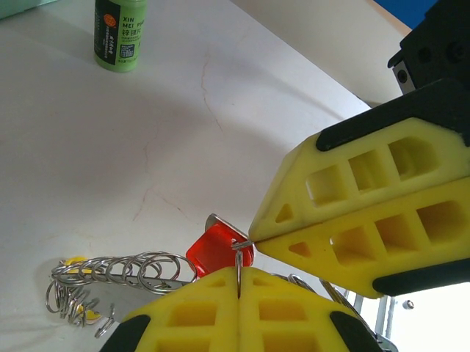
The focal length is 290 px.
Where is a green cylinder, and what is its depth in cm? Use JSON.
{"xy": [120, 18], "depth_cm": 29.4}
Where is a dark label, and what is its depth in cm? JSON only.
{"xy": [106, 10], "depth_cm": 28.9}
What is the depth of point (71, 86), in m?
0.31
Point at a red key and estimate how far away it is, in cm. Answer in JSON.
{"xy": [211, 253], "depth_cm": 11.9}
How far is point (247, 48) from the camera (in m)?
0.50
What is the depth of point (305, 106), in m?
0.47
